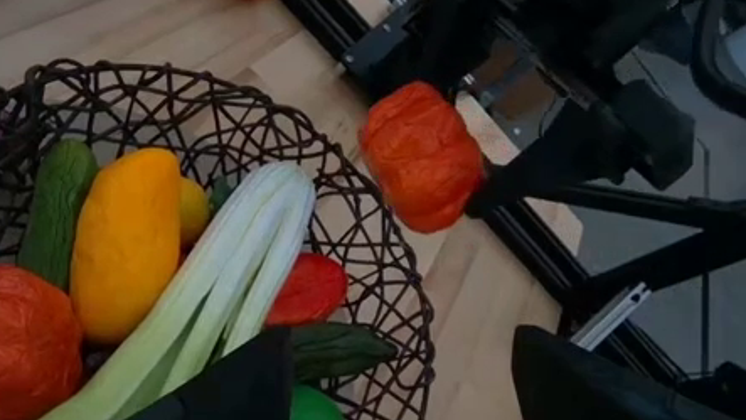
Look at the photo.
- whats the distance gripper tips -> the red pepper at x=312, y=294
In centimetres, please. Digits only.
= 27.8
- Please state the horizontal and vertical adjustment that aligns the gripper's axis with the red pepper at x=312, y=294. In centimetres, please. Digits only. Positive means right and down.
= [-4.4, 10.0]
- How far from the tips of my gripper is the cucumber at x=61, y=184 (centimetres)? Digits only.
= 28.8
